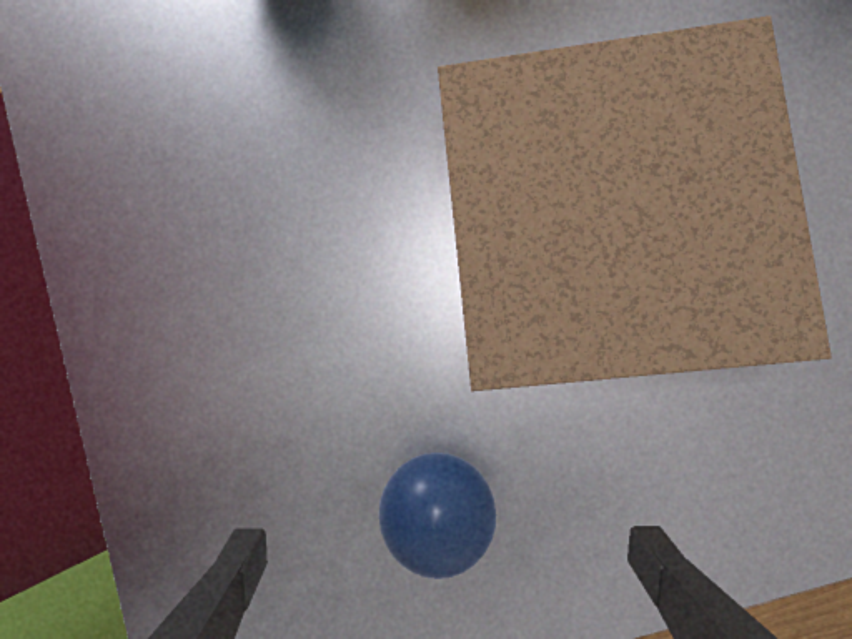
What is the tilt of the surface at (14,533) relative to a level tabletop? 90 degrees
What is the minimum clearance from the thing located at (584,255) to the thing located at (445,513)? 28 millimeters
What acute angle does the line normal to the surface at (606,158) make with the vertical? 0 degrees
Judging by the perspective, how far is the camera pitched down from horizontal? 82 degrees
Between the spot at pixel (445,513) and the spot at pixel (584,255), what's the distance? 114 millimeters
